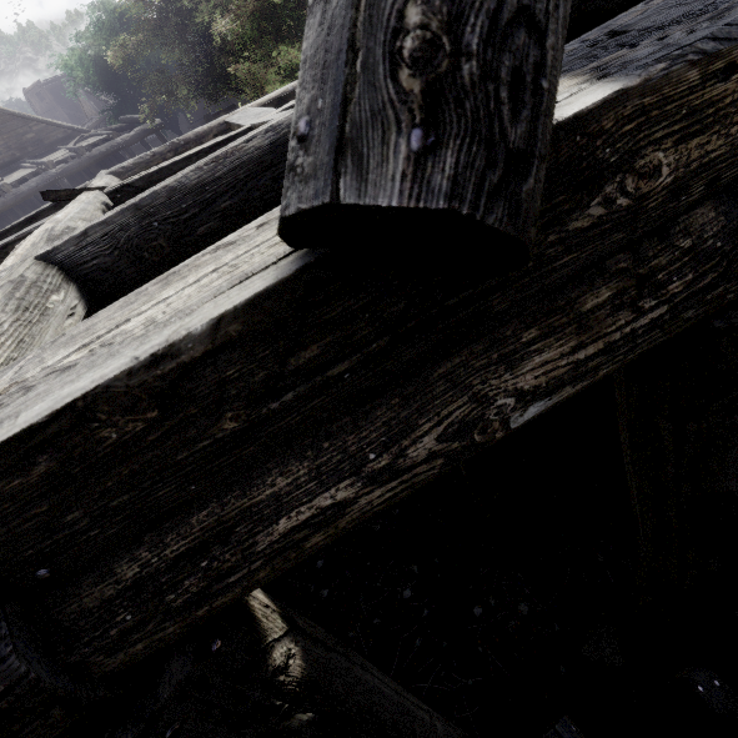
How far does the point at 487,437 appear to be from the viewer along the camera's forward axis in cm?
109

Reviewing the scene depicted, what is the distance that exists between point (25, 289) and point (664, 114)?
2.33 meters

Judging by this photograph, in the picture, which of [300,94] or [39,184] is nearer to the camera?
[300,94]

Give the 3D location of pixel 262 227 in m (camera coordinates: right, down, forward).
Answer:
(-0.27, -0.36, 1.00)

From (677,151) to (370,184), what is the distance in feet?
2.87

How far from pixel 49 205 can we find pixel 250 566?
6742 millimetres

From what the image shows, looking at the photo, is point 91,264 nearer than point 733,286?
No

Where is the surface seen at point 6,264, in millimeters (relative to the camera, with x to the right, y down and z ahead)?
(-2008, -584, 2161)

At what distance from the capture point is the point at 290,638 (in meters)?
1.64

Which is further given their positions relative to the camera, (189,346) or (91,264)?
(91,264)

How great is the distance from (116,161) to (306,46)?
97.6 ft

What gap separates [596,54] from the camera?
3.36ft

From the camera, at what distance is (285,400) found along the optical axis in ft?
2.87

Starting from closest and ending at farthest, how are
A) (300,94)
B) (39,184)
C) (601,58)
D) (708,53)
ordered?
(300,94), (708,53), (601,58), (39,184)

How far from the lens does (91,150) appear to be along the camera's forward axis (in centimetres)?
2053

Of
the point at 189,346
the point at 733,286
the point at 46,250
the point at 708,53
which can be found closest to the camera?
the point at 189,346

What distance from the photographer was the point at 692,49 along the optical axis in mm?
824

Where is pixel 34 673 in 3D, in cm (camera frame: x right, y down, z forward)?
(-74, 67, 88)

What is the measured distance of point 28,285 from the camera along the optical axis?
1.76 m

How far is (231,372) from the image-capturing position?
0.79 m

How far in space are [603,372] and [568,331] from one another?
203mm

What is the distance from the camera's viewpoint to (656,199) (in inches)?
38.8

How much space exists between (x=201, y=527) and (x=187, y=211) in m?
1.71
